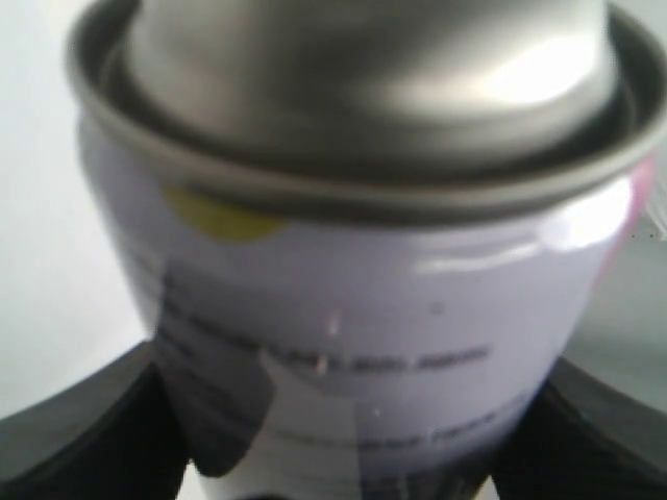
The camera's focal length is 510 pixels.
Operator: How far does point <75, 199> lie from the point of view of this shot?
Robot: Approximately 22.0 centimetres.
Operator: How far does point <72, 306> lie from the point of view of this shot?
Robot: Approximately 21.2 centimetres.
Operator: How far does point <56, 266> lie from the point of view of this shot?
Robot: Approximately 20.9 centimetres.
Operator: How far does point <24, 331> lie from the point of view of this shot?
Robot: Approximately 19.4 centimetres.
Operator: How far does point <30, 352> lie from the point of view of this shot?
Robot: Approximately 19.5 centimetres.
